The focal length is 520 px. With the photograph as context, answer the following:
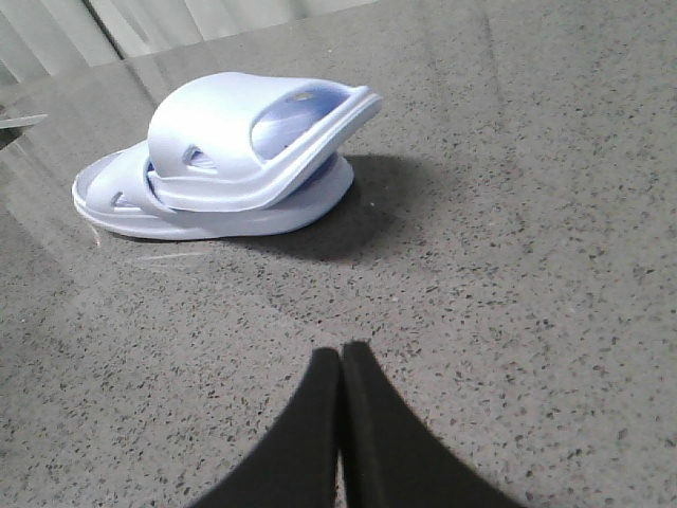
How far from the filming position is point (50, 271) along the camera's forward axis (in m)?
0.415

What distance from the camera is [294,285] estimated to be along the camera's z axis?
0.289 meters

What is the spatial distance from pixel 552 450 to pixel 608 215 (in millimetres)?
118

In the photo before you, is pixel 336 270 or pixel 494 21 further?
pixel 494 21

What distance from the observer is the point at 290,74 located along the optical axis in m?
0.547

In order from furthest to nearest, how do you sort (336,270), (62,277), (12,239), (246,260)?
(12,239)
(62,277)
(246,260)
(336,270)

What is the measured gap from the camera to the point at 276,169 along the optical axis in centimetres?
25.4

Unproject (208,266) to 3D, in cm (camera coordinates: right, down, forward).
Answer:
(-8.7, 1.5, 33.5)

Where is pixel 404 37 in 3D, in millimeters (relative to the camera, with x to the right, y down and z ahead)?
(60, -198, 502)

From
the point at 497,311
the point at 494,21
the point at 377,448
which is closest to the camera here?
the point at 377,448

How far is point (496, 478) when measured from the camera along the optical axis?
6.89 inches

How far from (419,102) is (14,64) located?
1.112m

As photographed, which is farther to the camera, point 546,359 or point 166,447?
point 166,447

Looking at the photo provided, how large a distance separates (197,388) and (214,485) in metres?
0.055

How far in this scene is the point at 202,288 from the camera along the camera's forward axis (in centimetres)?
31.9

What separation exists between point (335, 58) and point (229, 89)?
275mm

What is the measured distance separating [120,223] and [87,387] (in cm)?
13.7

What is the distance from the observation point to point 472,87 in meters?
0.380

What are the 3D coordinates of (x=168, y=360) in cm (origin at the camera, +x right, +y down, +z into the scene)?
(-9.4, 6.3, 28.1)

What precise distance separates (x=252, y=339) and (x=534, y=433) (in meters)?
0.144

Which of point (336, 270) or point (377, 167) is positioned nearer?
point (336, 270)

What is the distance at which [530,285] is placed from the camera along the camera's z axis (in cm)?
22.8

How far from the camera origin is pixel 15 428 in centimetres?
28.8
